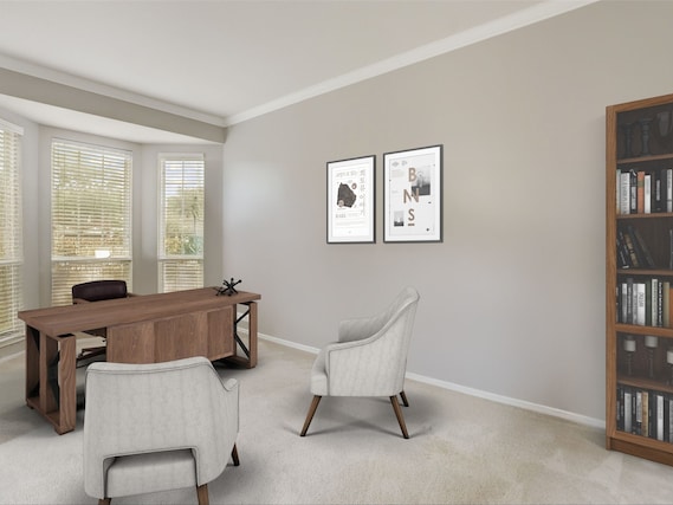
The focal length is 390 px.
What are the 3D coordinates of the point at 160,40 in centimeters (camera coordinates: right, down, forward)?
(-144, -173, 312)

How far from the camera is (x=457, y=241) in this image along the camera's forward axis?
320cm

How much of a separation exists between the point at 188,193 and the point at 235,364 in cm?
283

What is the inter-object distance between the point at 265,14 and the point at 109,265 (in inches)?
157

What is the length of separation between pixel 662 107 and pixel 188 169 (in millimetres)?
5116

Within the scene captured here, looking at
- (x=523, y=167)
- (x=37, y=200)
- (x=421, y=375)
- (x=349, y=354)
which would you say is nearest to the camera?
(x=349, y=354)

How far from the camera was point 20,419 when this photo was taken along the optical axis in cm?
256

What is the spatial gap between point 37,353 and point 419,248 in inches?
122

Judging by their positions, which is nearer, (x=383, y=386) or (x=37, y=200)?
(x=383, y=386)

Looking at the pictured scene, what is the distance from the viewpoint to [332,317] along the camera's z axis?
4.10 m

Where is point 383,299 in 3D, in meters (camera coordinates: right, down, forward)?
(0.44, 0.45, 3.68)

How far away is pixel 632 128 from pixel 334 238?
253 cm

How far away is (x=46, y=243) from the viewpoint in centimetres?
453

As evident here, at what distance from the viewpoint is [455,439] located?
243 cm

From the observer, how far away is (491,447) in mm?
2340

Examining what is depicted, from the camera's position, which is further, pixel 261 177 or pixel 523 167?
pixel 261 177

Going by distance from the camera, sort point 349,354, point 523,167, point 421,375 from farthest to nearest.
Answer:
1. point 421,375
2. point 523,167
3. point 349,354

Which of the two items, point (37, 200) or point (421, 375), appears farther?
point (37, 200)

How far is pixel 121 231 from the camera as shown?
208 inches

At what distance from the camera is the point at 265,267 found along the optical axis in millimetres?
4793

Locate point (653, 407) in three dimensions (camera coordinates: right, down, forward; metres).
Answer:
(1.74, 0.85, 2.21)

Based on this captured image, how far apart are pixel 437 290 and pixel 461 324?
1.11 feet

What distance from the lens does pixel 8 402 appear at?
2807mm
